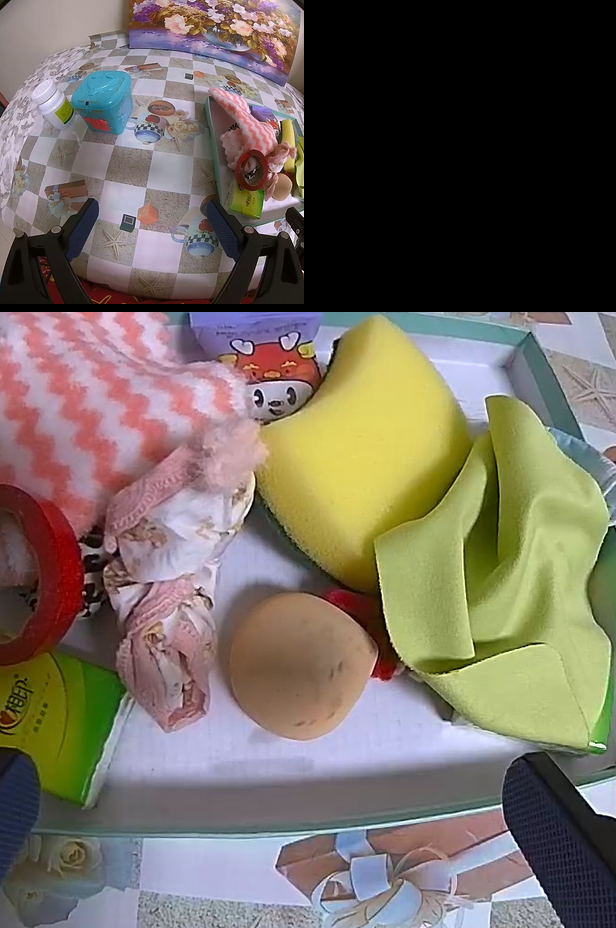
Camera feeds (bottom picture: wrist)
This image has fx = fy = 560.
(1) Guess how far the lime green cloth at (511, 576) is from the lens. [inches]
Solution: Approximately 7.1 inches
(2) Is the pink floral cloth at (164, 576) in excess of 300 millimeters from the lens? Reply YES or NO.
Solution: NO
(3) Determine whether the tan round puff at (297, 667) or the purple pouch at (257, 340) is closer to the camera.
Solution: The tan round puff
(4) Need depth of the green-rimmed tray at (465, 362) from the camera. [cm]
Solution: Approximately 28.3 centimeters
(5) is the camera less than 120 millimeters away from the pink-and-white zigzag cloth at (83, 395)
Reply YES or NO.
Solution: NO
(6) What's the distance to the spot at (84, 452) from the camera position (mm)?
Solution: Approximately 166 millimeters
